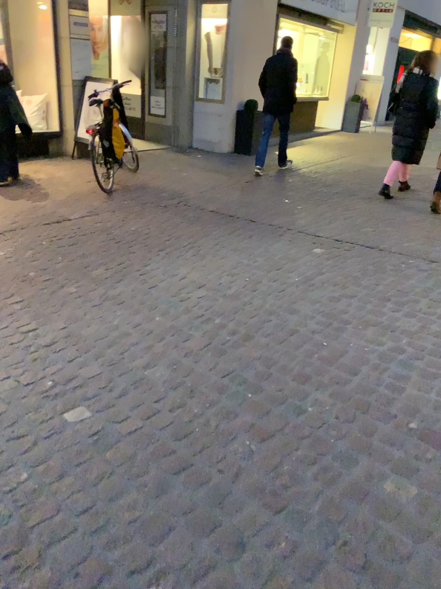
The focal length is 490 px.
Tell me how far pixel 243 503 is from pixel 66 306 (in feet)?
5.94

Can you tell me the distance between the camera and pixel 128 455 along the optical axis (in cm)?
175

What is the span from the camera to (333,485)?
163 cm

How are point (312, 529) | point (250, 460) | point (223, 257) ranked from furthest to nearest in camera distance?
point (223, 257) > point (250, 460) > point (312, 529)

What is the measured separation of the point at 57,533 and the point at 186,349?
3.76 feet

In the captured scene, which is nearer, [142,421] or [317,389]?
[142,421]

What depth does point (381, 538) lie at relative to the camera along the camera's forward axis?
144 centimetres

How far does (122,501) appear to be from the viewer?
1.55 metres

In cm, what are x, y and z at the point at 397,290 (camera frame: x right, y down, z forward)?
(116, 1, 318)

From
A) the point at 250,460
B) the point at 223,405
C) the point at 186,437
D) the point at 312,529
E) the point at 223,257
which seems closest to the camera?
the point at 312,529

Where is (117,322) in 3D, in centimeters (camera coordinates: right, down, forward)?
(-58, 19, 275)

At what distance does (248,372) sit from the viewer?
227cm

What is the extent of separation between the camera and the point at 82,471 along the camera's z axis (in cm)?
167

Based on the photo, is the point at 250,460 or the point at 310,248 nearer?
the point at 250,460

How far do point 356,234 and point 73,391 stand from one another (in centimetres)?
304

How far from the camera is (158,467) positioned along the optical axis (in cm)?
170

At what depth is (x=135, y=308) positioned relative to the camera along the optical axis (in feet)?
9.59

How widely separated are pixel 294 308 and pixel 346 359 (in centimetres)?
61

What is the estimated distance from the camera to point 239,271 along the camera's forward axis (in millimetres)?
3484

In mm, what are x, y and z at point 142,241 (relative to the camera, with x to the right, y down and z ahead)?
(-650, -391, 4090)

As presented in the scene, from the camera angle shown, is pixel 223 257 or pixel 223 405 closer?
pixel 223 405

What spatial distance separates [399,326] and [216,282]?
121 cm

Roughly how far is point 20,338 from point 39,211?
8.94 ft
